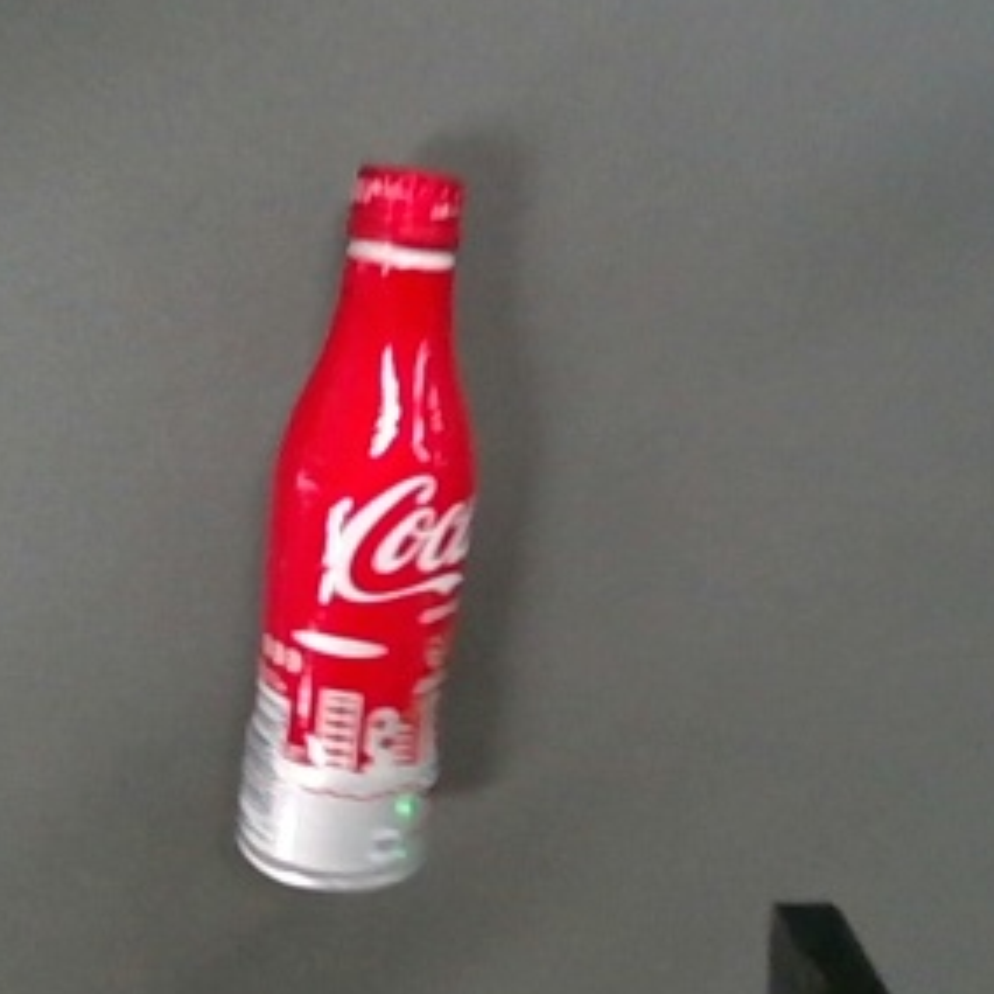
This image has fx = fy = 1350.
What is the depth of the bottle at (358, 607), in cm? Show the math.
True size: about 18.9 cm
Opposite edges: (324, 886), (413, 171)
Apparent size = sqrt((413 - 324)^2 + (886 - 171)^2) = 721 px
Depth = focal length * true size / apparent size = 1350 * 18.9 / 721 = 35.4 cm
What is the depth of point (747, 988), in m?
0.434
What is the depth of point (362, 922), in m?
0.425
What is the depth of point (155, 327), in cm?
38.2
